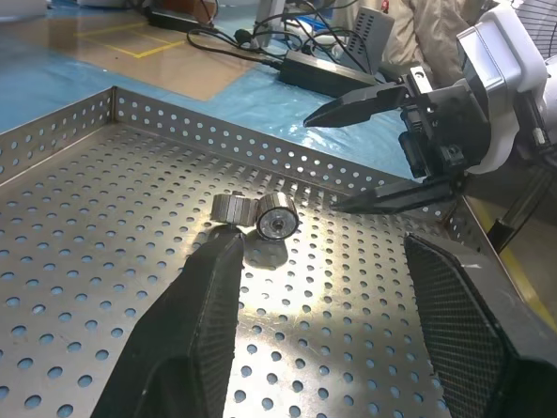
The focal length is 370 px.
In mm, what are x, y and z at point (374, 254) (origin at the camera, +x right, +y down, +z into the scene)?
(84, 40, 322)

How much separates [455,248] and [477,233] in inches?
11.88

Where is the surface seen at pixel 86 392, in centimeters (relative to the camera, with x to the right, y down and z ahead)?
(-8.7, 8.4, 16.8)

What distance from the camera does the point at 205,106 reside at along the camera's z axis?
511mm

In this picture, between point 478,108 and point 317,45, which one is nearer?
point 478,108

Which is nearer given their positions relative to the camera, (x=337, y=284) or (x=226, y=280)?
(x=226, y=280)

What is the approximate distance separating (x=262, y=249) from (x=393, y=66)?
3.437 feet

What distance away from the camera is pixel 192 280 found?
0.077 m

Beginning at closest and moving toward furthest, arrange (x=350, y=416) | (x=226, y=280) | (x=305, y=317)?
(x=226, y=280), (x=350, y=416), (x=305, y=317)

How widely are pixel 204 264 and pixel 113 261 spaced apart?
17.9cm

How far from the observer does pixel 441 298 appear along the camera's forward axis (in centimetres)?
8.2

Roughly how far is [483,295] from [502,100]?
0.174 metres

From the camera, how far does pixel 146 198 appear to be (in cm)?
30.1

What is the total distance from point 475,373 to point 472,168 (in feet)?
0.679

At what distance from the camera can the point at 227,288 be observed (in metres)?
0.087

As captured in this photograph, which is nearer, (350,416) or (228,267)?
(228,267)

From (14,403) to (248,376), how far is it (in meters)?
0.104

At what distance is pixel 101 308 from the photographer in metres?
0.208

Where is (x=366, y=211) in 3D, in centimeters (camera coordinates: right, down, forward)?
(7.1, 0.2, 29.5)

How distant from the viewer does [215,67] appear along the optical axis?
26.93 inches

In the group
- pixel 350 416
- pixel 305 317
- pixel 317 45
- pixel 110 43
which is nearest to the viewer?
pixel 350 416

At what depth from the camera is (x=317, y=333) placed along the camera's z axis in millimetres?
232

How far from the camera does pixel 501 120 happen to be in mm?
212
